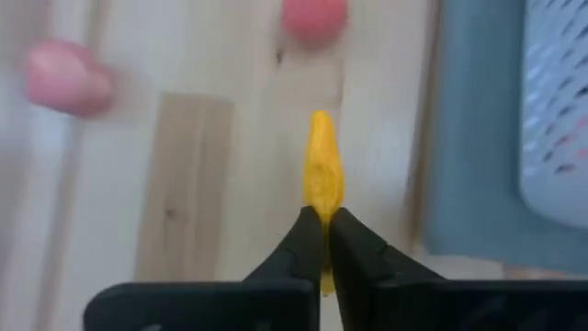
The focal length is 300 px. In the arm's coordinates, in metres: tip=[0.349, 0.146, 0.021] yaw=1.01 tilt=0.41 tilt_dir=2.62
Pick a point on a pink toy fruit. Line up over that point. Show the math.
Pink toy fruit: at (68, 78)
Where the gripper would land: (318, 209)
Error right in the image ≈ -0.106 m
Error up in the image ≈ 0.056 m
Image right, in the arm's axes = (cos(yaw), sin(yaw)) = (cos(1.01), sin(1.01)) = (0.532, 0.847)
Image up, in the arm's axes = (-sin(yaw), cos(yaw)) = (-0.847, 0.532)
Move = error right × image right + error up × image up = -0.106 × (0.532, 0.847) + 0.056 × (-0.847, 0.532) = (-0.104, -0.060) m
New position = tip + move = (0.349, 0.146) + (-0.104, -0.060) = (0.245, 0.086) m
Distance to move = √((-0.104)² + (-0.060)²) = 0.120 m
Lined up to begin with (within 0.02 m)? 0.120 ≥ 0.02, so no
